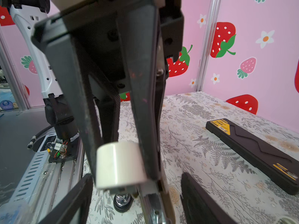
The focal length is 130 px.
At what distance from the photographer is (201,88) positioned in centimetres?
90.9

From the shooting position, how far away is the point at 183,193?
9.5 cm

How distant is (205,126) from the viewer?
506mm

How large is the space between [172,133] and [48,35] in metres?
0.431

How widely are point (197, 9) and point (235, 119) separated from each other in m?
0.582

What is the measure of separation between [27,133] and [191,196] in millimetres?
564

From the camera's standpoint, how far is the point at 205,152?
1.274 ft

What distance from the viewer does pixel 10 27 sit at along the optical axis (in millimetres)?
440

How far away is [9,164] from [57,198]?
191 mm

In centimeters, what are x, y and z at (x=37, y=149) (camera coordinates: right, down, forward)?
(-33.5, 10.6, 34.6)

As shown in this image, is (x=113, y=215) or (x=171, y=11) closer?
(x=171, y=11)

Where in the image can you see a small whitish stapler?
(118, 164)

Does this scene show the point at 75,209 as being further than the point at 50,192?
No

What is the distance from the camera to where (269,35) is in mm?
556

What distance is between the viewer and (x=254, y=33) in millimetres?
601

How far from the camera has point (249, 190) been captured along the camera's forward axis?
29.7cm

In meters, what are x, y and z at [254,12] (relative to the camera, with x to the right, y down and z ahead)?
(0.452, -0.410, 0.589)

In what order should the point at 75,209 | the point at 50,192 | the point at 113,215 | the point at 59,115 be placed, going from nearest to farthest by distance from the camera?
the point at 75,209, the point at 113,215, the point at 50,192, the point at 59,115
